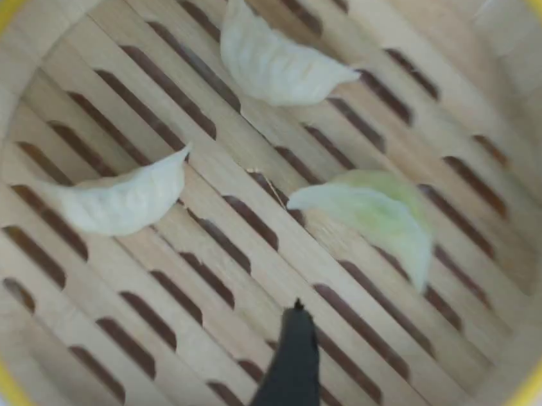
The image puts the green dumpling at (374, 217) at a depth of 25.0 cm.
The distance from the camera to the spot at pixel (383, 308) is 25.5 cm.
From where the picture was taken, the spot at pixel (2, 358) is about 22.0 cm away.
